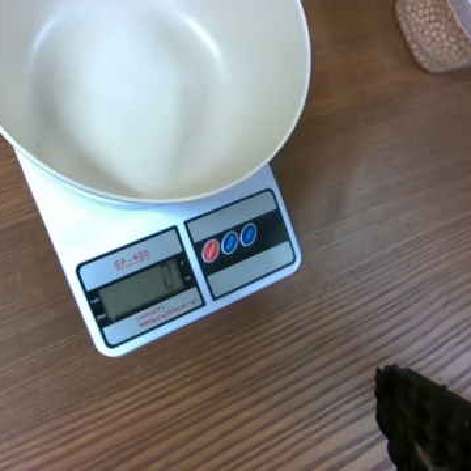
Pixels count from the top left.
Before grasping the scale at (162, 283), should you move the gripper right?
no
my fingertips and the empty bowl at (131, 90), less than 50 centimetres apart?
yes
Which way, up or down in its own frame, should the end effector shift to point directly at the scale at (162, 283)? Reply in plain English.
It's down in the gripper's frame.
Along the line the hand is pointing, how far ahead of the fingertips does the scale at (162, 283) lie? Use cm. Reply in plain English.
Estimated 15.7 centimetres.
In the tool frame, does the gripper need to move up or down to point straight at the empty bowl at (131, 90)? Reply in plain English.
Go up.
